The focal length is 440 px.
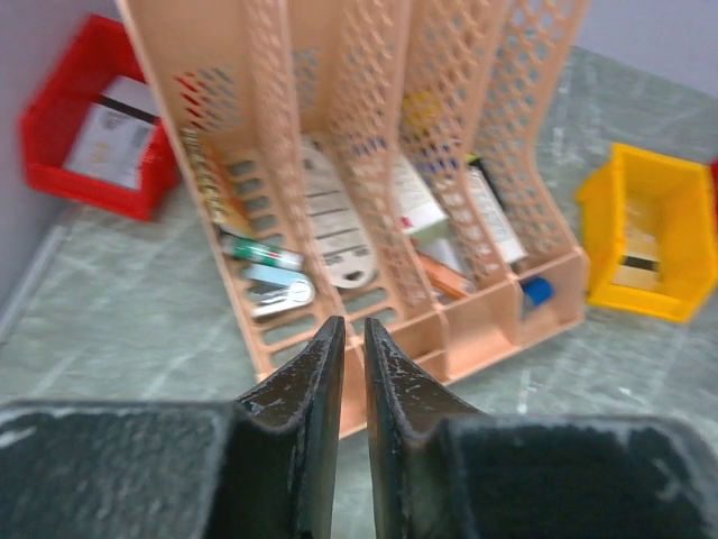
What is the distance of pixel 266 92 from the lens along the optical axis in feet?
1.142

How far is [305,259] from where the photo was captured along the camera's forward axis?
44.3 centimetres

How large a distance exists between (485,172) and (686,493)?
1.672ft

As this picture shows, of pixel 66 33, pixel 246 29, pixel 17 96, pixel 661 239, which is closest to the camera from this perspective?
pixel 246 29

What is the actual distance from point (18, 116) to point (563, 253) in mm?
530

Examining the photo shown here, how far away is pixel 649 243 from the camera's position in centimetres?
53.5

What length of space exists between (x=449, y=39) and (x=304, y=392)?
0.368 m

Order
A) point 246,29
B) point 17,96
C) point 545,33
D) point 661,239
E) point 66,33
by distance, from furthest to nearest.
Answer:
point 661,239
point 66,33
point 17,96
point 545,33
point 246,29

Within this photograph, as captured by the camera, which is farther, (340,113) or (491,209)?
(491,209)

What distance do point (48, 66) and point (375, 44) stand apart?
315mm

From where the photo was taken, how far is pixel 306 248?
0.422m

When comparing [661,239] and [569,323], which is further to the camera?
[661,239]

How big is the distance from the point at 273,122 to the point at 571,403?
16.28 inches

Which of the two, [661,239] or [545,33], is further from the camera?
[661,239]

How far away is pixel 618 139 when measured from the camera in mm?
592

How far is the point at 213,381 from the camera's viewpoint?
1.384 feet

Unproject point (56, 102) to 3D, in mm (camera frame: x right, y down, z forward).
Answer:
(-292, -164, 420)

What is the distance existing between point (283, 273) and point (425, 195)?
6.38 inches

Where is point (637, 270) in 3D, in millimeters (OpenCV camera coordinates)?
(335, -3, 520)

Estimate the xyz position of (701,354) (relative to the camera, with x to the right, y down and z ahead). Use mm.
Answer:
(404, 96, 511)

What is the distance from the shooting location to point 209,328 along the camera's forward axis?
17.17 inches

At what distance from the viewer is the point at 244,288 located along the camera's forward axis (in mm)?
444

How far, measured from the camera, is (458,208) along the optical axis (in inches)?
17.68
